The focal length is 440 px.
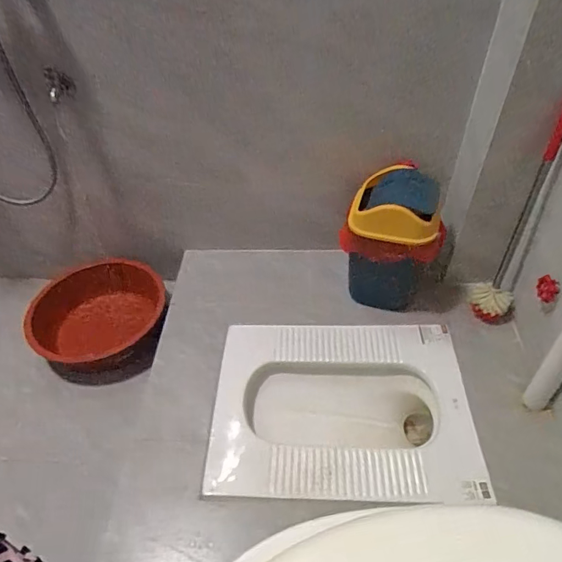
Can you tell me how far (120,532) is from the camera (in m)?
0.881

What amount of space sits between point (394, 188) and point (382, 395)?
0.538 metres

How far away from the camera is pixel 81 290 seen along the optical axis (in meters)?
1.373

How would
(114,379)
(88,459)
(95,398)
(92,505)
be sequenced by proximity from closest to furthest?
(92,505), (88,459), (95,398), (114,379)

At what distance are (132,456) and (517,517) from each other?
82.6 cm

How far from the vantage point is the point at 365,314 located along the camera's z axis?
1261mm

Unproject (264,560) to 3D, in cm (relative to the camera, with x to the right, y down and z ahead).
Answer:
(-1.7, 29.0, 46.0)

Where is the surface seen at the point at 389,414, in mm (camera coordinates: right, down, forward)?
(274, 338, 1124)

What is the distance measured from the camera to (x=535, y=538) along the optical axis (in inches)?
16.91

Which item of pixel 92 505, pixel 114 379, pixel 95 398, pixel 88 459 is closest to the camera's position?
pixel 92 505

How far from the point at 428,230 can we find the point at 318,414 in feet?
1.741

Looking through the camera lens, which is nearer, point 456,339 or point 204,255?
point 456,339

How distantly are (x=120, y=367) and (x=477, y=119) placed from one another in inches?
45.45

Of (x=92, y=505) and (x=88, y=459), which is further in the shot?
(x=88, y=459)

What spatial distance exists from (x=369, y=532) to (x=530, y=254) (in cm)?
88.0

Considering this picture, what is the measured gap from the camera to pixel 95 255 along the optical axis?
1501 mm

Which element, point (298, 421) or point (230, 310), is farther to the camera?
point (230, 310)

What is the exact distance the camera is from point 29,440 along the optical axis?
115.8cm

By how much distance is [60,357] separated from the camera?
1258 millimetres

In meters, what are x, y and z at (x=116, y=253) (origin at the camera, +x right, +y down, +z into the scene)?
(-0.562, -0.095, 1.517)

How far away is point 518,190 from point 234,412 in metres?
0.854

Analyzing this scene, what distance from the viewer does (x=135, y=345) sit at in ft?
4.226

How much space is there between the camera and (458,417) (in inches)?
39.67
